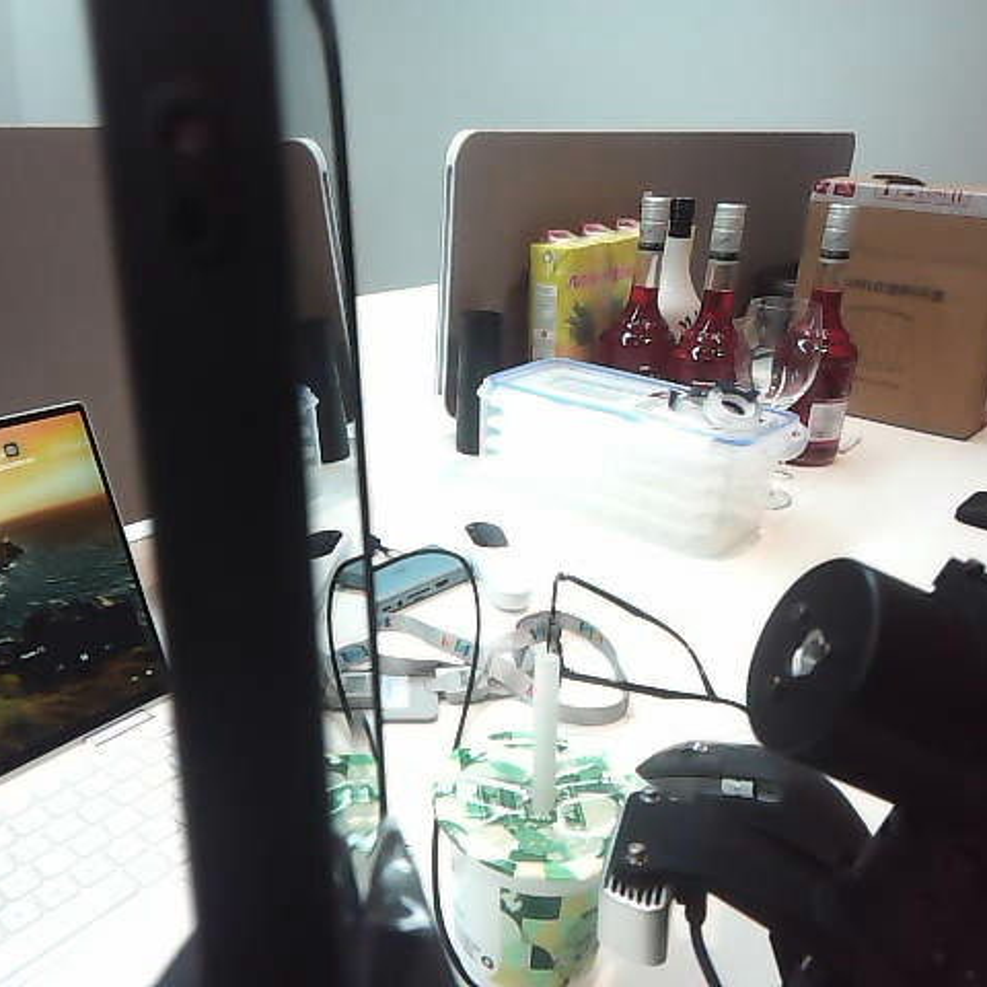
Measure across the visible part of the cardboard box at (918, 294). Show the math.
Physical size ≈ 29.1 cm
Edges: (898, 424), (936, 186)
Size in the image = √((936 - 898)² + (424 - 186)²) = 241 px
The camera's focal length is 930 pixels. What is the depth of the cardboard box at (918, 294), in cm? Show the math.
Depth = focal length × physical size / size in the image = 930 × 29.1 / 241 = 112.3 cm
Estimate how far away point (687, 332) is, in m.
1.034
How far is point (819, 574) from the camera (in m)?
0.295
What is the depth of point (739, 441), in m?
0.781
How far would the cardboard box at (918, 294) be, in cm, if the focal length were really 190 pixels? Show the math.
Depth = focal length × physical size / size in the image = 190 × 29.1 / 241 = 22.9 cm
